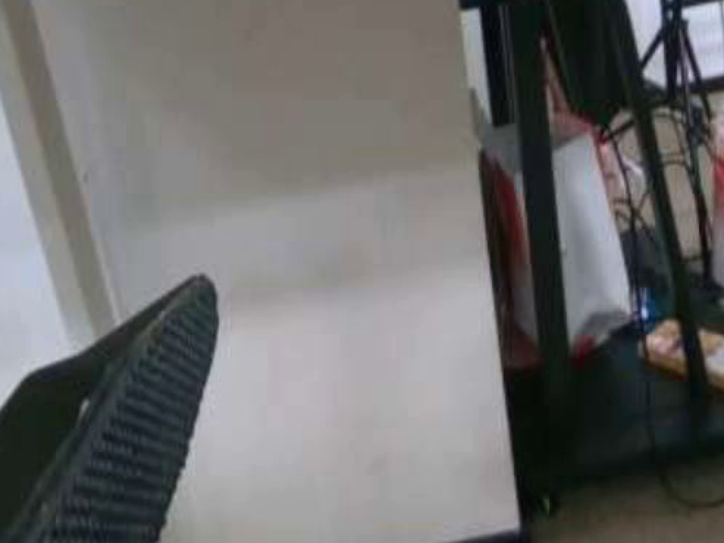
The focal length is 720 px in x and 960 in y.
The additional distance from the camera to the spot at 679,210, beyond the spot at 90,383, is 144.2 centimetres.
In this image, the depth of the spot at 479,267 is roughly 84.4 centimetres.
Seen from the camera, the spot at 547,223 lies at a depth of 95.2 centimetres.
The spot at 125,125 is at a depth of 81.9 centimetres.
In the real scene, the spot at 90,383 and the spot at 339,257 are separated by 75.1 centimetres, point to point.
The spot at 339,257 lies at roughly 84.7 centimetres from the camera.
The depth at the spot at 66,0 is 78.7 centimetres.
